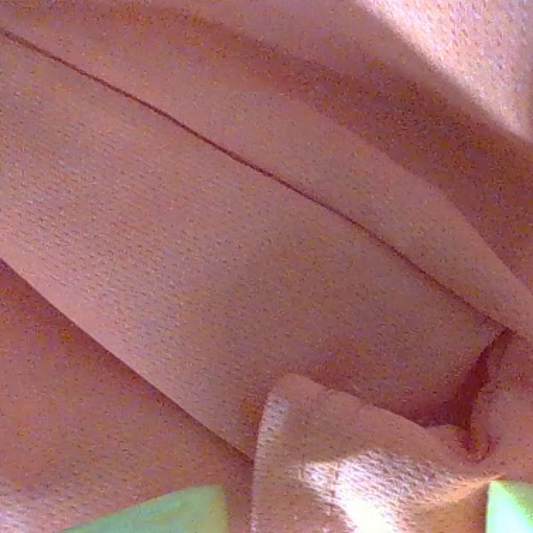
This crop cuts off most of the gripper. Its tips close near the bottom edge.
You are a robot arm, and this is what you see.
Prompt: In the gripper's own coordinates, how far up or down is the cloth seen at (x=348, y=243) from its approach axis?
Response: Go 0.037 metres up.

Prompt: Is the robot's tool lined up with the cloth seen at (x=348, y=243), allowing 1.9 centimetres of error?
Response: No.

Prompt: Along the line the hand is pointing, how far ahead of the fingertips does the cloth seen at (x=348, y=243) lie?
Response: About 0.031 metres along the axis.

